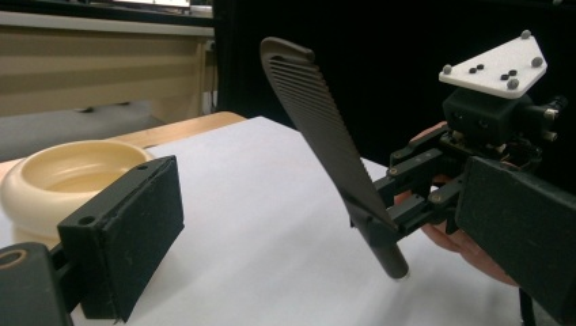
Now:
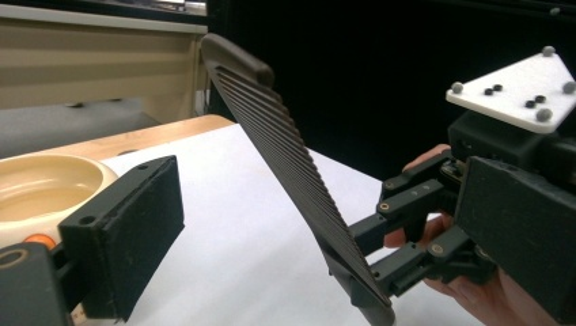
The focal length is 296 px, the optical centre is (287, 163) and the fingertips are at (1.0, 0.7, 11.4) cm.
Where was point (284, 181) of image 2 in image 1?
[317, 149]
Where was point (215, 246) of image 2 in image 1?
[237, 227]
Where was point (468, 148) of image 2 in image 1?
[460, 119]
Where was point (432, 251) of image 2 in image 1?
[432, 200]
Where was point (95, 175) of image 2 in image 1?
[137, 159]
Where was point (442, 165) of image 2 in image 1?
[441, 136]
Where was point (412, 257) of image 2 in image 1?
[415, 204]
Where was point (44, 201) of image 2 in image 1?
[96, 182]
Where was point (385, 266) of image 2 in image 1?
[394, 211]
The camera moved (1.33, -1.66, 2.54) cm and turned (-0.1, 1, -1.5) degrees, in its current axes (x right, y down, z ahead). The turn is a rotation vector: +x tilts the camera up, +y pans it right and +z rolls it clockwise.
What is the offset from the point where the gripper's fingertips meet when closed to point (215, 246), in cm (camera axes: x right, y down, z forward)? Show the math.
In image 1: (237, 227)
Lens distortion: small
Without the rotation = (237, 227) rotated by (0.1, -1, 1.5) degrees = (230, 225)
Shift in y = 225 - 246 = -21 px
Pixels from centre = 225 - 163 = 62 px
Depth = (focal length * move down - pixels from centre * move ahead) / shift = (296 * (-1.66) - 62 * 2.54) / (-21) = (-491.36 - 157.48) / (-21) = -648.84 / (-21) = 30.9 cm
Right of the camera = (x - centre x) * depth / focal length = (215 - 287) * 30.9 / 296 = -7.5 cm
Down from the camera = (y - centre y) * depth / focal length = (246 - 163) * 30.9 / 296 = 8.7 cm
From the fingertips = (right, down, depth) - fingertips = (-7.5, 8.7, 30.9) - (1.0, 0.7, 11.4) = (-8.5, 8.0, 19.5) cm
Is that point where the fingertips would close? no
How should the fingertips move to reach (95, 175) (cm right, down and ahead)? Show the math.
In image 1: (137, 159)
Lens distortion: small
Without the rotation = (137, 159) rotated by (0.1, -1, 1.5) degrees = (131, 154)
Shift in x = 131 - 95 = 36 px
Pixels from centre = 131 - 287 = -156 px
Depth = (focal length * move right - pixels from centre * move ahead) / shift = (296 * 1.33 - (-156) * 2.54) / 36 = (393.68 - (-396.24)) / 36 = 789.92 / 36 = 21.9 cm
Right of the camera ≈ -14.4 cm
Down from the camera ≈ 0.9 cm
From the fingertips = (right, down, depth) - fingertips = (-14.4, 0.9, 21.9) - (1.0, 0.7, 11.4) = (-15.4, 0.2, 10.5) cm
Is that point where the fingertips would close? no
